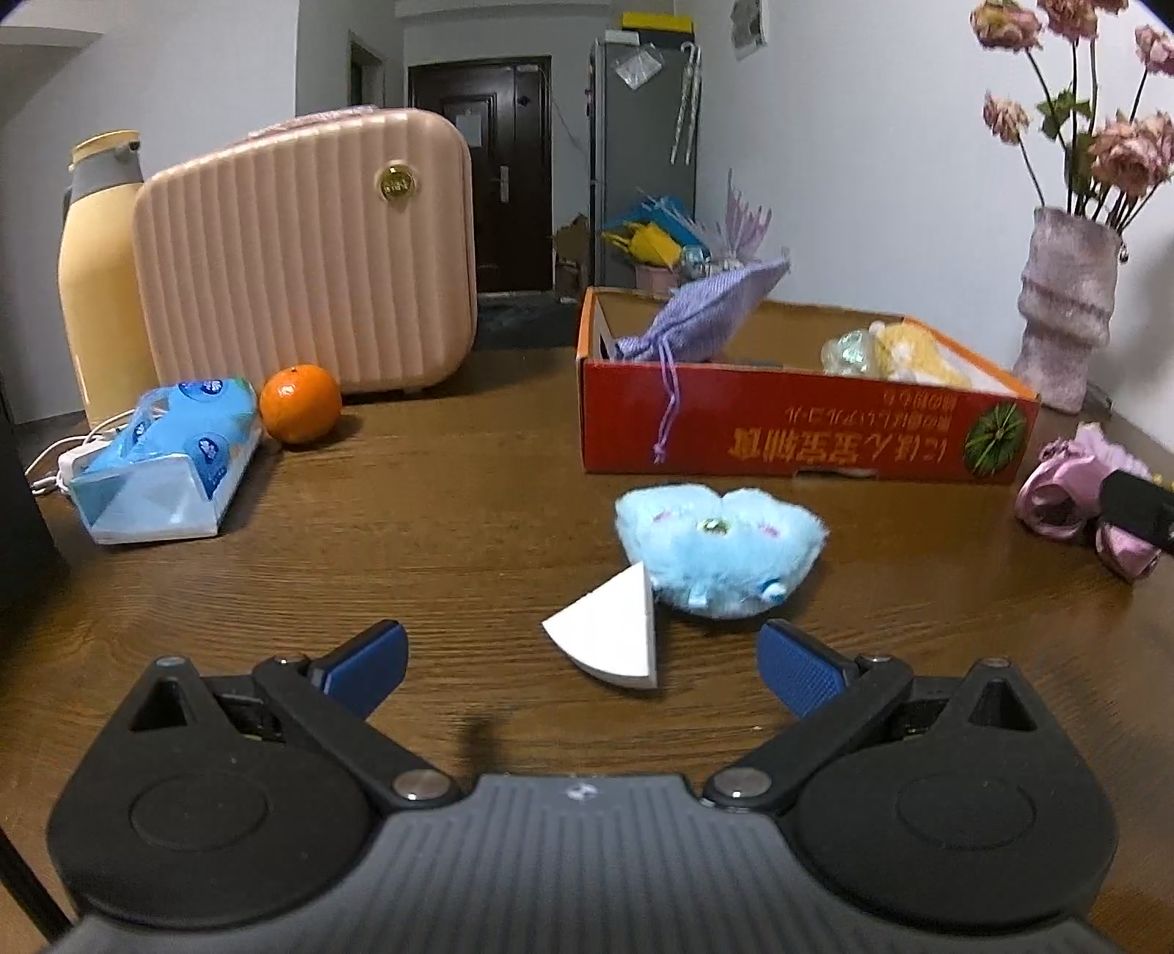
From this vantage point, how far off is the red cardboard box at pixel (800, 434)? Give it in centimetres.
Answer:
30.7 centimetres
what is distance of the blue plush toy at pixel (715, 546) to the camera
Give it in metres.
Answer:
0.205 metres
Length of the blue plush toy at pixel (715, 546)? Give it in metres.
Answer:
0.085 metres
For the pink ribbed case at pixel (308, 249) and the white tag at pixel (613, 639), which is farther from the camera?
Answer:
The pink ribbed case
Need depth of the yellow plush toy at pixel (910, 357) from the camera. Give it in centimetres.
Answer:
36.6 centimetres
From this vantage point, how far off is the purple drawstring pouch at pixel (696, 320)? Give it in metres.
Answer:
0.309 metres
